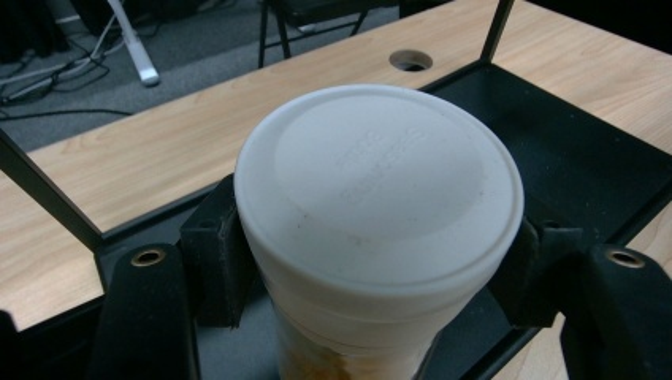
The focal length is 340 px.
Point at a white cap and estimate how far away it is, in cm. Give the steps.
Location: (379, 187)
Edge pixels: (236, 201), (522, 201)
Size in the image = 522 − 236 = 286 px
True size ≈ 4.6 cm
Distance = focal length × true size / size in the image = 340 × 4.6 / 286 = 5.5 cm
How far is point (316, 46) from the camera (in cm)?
148.2
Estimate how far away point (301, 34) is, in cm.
154.1
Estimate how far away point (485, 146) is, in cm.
6.2
